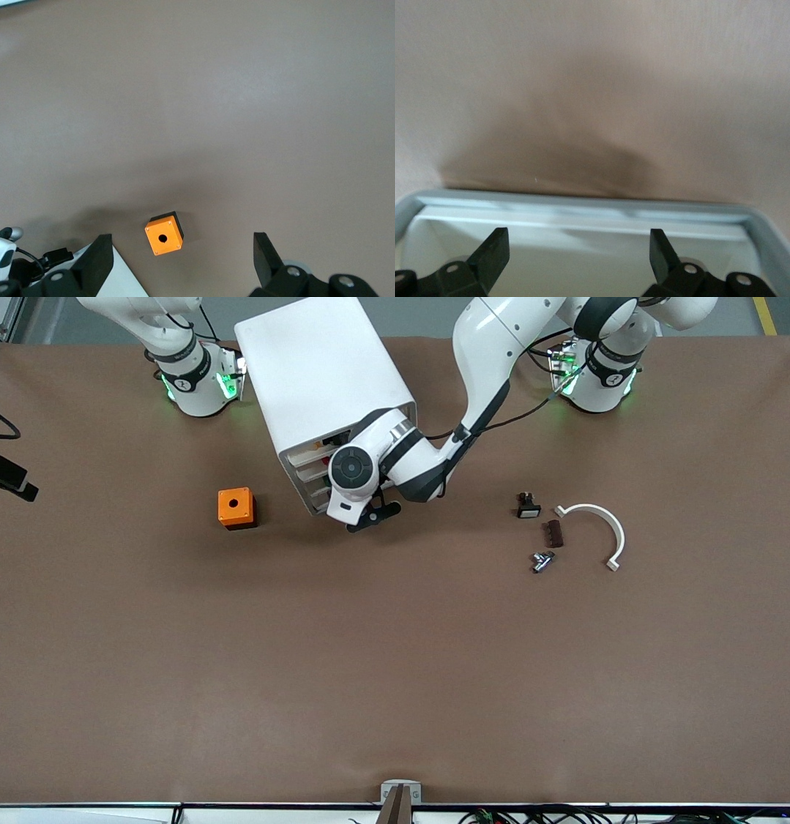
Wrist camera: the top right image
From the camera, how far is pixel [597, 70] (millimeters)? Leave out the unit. 142
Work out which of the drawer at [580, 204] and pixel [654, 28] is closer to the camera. pixel [654, 28]
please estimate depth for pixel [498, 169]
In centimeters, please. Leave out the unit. 19.1
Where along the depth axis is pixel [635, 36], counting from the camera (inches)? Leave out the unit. 5.1
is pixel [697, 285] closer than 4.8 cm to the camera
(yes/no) no
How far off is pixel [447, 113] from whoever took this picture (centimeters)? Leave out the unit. 17.0
